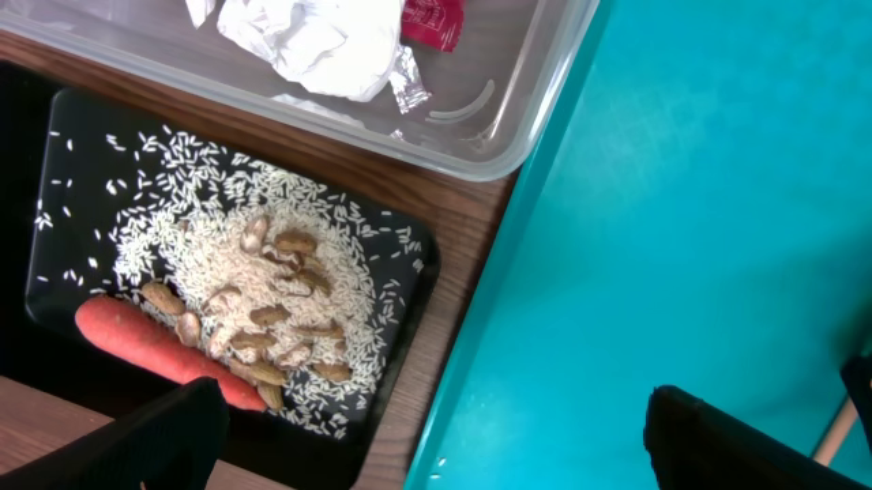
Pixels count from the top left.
[INFO] the carrot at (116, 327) lateral side vs the fingertips: Left.
[INFO] end effector line-up move for the black tray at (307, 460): 3 inches left / 7 inches down.
[INFO] tool tip to the carrot along axis: 6 inches.
